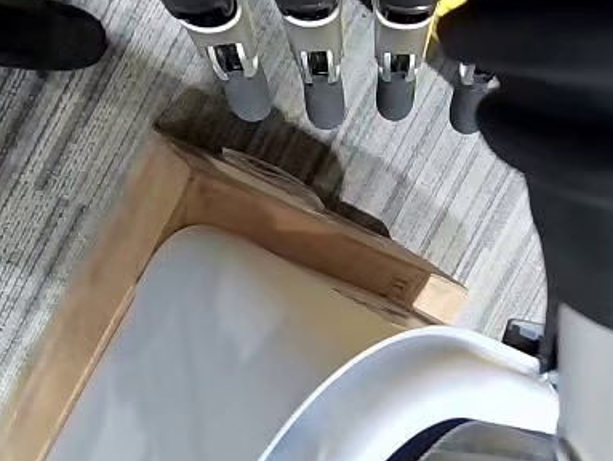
Q1. How far is the spot at (376, 0) from me, looking through this camera?
A: 8.1 inches B: 5.7 inches
A1. B

Q2. How far is the spot at (68, 325) from me, looking through this camera?
A: 20.7 inches B: 39.8 inches
A2. A

Q3. How far is the spot at (56, 87) from me, looking through this camera?
A: 35.8 inches B: 20.7 inches
A3. B

Q4. How far is the spot at (197, 60) from me, looking through this camera?
A: 22.4 inches B: 11.3 inches
A4. A

Q5. How far is the spot at (520, 303) from me, looking through this camera?
A: 38.0 inches B: 17.8 inches
A5. A

Q6. How far is the spot at (581, 410) from me, looking through this camera?
A: 5.4 inches B: 3.0 inches C: 1.7 inches D: 9.8 inches
A6. B

